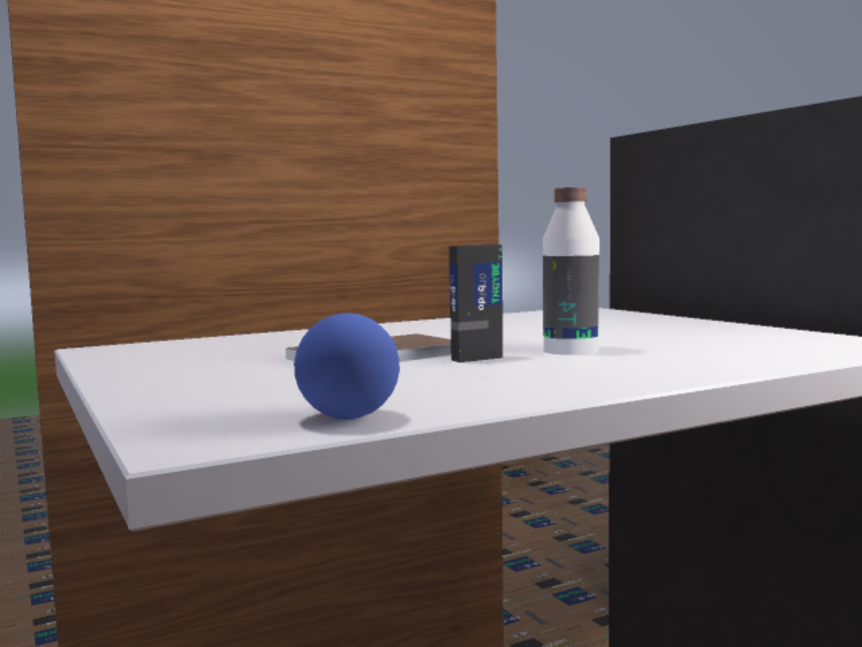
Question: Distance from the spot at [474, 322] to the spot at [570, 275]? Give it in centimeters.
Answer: 10 centimeters

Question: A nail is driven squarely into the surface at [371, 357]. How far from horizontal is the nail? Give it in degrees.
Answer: 16°

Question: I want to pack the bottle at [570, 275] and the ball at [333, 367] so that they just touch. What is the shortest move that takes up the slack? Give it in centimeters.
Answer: 26 centimeters

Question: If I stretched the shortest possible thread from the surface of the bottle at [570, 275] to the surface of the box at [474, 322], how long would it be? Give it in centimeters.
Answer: 5 centimeters

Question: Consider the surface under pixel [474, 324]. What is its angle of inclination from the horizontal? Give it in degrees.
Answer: 90°

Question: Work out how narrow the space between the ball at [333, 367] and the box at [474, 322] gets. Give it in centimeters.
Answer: 19 centimeters

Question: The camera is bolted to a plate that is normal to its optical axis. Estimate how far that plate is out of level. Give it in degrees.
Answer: 83°

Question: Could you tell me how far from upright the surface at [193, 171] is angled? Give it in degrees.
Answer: 0°

